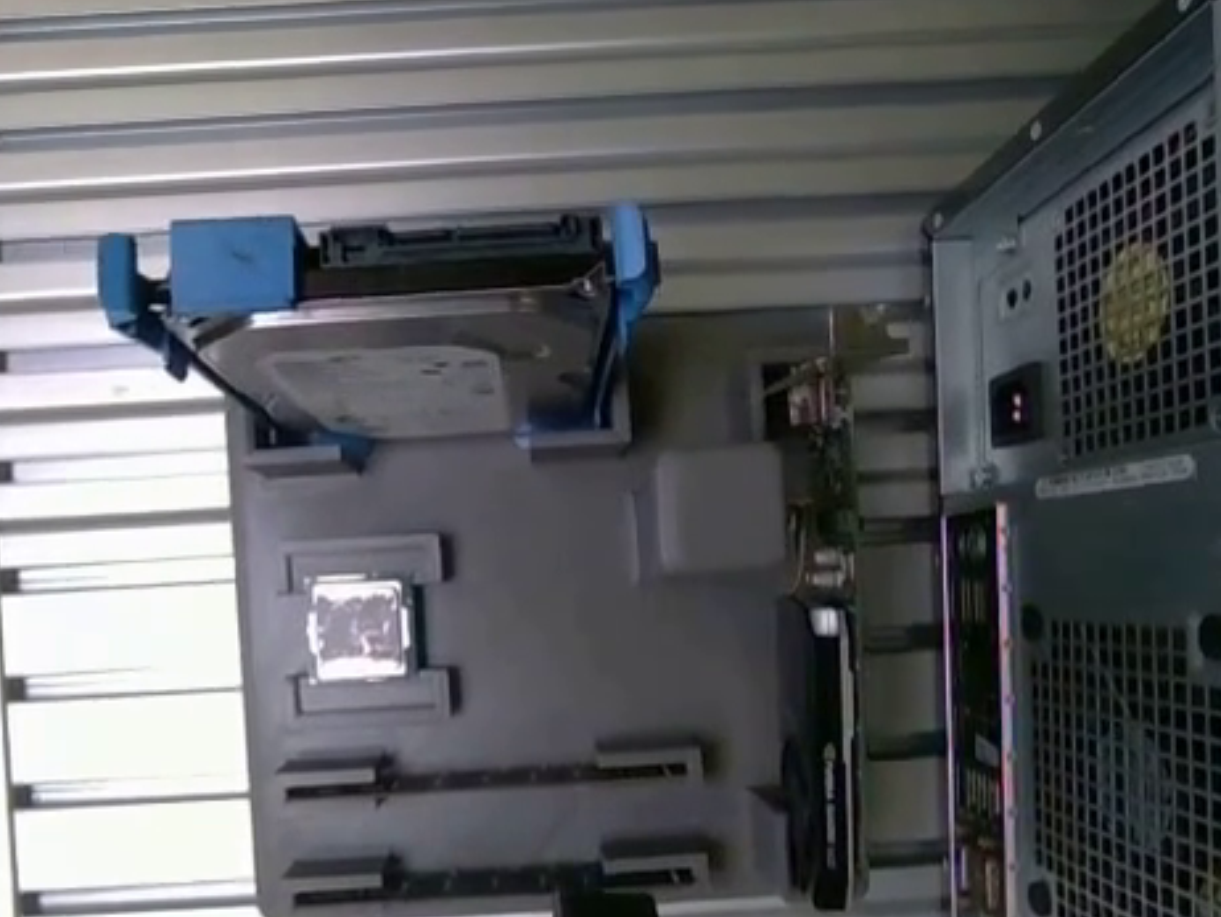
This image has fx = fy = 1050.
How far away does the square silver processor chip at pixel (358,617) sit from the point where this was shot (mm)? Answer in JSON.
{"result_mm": 359}
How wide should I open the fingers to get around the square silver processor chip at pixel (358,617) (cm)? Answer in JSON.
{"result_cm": 3.5}
